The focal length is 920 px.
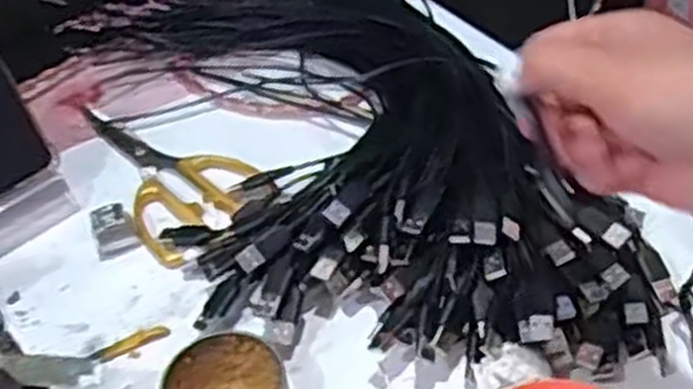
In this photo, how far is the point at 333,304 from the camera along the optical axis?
541 millimetres

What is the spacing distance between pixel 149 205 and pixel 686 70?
377mm

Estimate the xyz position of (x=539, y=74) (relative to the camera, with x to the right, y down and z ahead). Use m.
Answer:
(0.076, -0.048, 0.361)

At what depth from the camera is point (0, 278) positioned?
583 millimetres

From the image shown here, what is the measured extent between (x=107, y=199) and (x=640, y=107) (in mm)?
394

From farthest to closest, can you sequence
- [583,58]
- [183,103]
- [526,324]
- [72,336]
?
[183,103]
[72,336]
[526,324]
[583,58]

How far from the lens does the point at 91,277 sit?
0.574 metres

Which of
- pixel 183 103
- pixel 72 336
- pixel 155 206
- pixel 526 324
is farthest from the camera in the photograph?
pixel 183 103

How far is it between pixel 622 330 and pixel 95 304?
30.6 centimetres

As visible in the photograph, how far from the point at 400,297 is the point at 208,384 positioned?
11.3 centimetres

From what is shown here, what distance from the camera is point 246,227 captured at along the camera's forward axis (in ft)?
1.818

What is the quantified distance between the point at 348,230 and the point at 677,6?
0.758m

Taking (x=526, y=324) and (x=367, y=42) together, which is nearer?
(x=526, y=324)

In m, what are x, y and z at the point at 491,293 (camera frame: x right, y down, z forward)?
(0.079, 0.054, 0.498)

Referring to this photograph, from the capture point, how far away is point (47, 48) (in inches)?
27.37

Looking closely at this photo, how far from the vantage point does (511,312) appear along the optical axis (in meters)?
0.482

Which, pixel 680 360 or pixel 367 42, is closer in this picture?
pixel 680 360

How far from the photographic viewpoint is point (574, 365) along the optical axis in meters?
0.483

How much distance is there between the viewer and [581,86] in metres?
0.352

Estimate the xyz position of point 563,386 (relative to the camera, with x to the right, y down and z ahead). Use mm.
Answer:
(108, 96, 454)

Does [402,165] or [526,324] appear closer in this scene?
[526,324]

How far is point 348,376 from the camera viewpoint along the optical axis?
1.671 feet

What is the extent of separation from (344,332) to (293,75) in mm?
225
